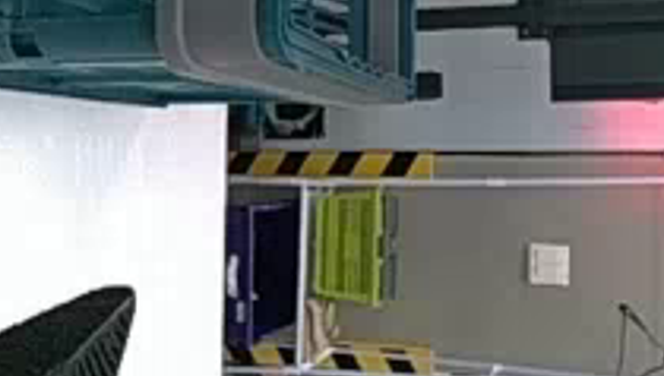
1. What's the range from the camera to the point at (267, 295)?
roughly 2.10 m
2. What's the range from the camera to the point at (586, 210)?
roughly 2.12 m
3. What's the range from the camera to the point at (409, 244)?
roughly 2.31 m
4. What's the range from the camera to the point at (308, 257)?
roughly 2.02 m
